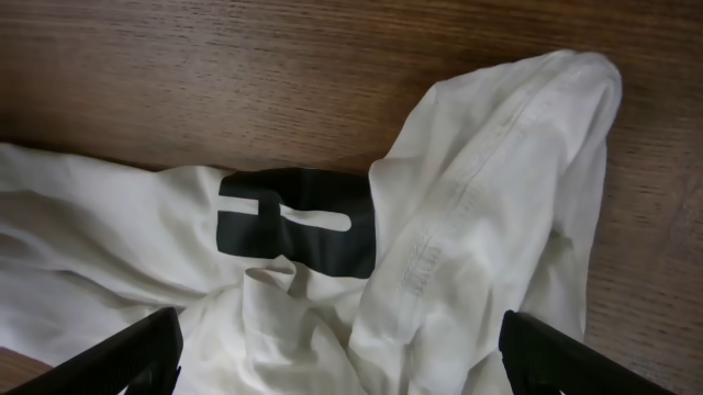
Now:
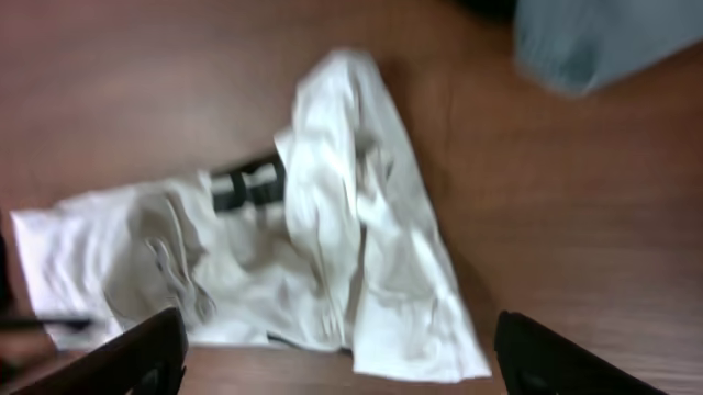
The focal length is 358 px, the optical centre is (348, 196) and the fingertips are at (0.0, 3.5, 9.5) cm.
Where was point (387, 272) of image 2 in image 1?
out of view
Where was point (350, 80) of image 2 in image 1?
[590, 119]
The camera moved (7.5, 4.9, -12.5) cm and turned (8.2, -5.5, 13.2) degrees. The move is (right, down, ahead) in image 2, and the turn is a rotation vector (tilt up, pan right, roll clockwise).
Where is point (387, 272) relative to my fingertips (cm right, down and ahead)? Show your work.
In image 1: out of view, so can't triangulate
Depth by eye ~ 24.6 cm
Right of the camera = (x - centre x) * depth / focal length = (387 - 348) * 24.6 / 358 = 2.7 cm
Down from the camera = (y - centre y) * depth / focal length = (272 - 196) * 24.6 / 358 = 5.2 cm
From the fingertips = (right, down, depth) - fingertips = (2.7, 5.2, 24.6) - (0.0, 3.5, 9.5) = (2.7, 1.7, 15.1) cm
Between the fingers? no
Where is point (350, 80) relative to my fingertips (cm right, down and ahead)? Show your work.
In image 1: (590, 119)
Lens distortion: small
With the camera's turn undone = (590, 119) rotated by (-8.2, 5.5, -13.2) degrees = (615, 109)
Parallax in x = 615 - 350 = 265 px
Pixels from centre = 615 - 348 = 267 px
Depth = (focal length * move right - pixels from centre * move ahead) / parallax = (358 * 7.5 - 267 * (-12.5)) / 265 = (2685 - (-3337.5)) / 265 = 6022.5 / 265 = 22.7 cm
Right of the camera = (x - centre x) * depth / focal length = (350 - 348) * 22.7 / 358 = 0.1 cm
Down from the camera = (y - centre y) * depth / focal length = (80 - 196) * 22.7 / 358 = -7.4 cm
From the fingertips = (right, down, depth) - fingertips = (0.1, -7.4, 22.7) - (0.0, 3.5, 9.5) = (0.1, -10.9, 13.2) cm
Between the fingers? no
